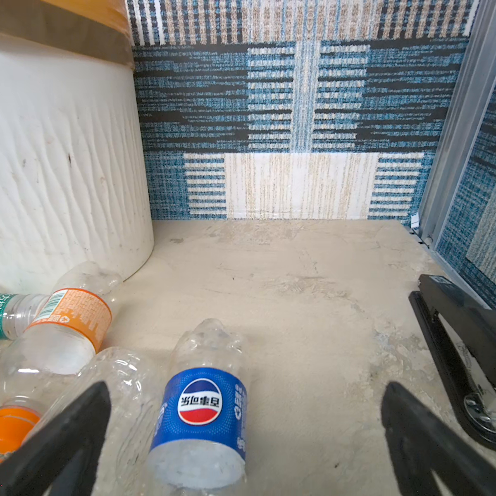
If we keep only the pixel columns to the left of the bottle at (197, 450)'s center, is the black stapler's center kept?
No.

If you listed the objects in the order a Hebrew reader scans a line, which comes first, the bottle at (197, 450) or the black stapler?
The black stapler.

